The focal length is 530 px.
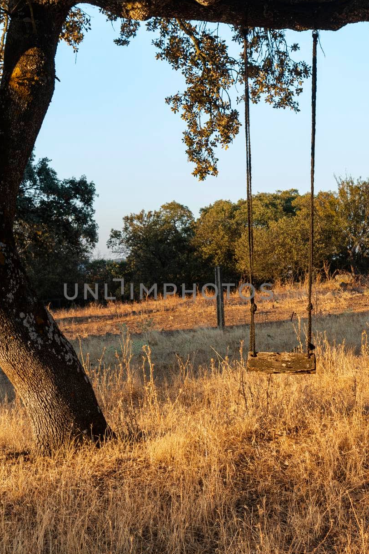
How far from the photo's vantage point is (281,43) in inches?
289

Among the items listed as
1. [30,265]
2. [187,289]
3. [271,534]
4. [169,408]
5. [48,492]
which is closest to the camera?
[271,534]

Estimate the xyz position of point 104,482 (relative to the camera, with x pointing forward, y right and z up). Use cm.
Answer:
(421, -64, -164)

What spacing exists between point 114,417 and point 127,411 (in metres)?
0.66

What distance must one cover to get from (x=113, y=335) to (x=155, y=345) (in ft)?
9.18

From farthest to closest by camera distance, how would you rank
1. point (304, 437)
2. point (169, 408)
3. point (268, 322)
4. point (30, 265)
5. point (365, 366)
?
point (30, 265) > point (268, 322) > point (365, 366) > point (169, 408) > point (304, 437)

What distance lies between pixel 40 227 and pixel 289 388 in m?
9.64

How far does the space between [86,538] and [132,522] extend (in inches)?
13.3

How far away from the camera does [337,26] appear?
564 cm

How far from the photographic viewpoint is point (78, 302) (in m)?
26.0

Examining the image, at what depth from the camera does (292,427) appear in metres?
5.08

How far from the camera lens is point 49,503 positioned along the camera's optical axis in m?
3.85

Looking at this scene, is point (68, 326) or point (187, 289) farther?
point (187, 289)

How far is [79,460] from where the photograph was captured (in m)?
4.51

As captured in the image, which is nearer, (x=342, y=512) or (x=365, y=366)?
(x=342, y=512)

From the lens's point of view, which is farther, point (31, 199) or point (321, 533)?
point (31, 199)

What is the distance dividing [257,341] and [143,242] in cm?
1811

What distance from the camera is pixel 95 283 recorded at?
89.5 feet

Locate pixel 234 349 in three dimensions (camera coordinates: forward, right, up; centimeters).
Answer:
(1017, 95, -139)

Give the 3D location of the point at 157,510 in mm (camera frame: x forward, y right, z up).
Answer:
(3696, -187, -1638)

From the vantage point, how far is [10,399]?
825 cm

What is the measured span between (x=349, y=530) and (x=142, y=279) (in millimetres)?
24622

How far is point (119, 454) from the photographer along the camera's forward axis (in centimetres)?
474
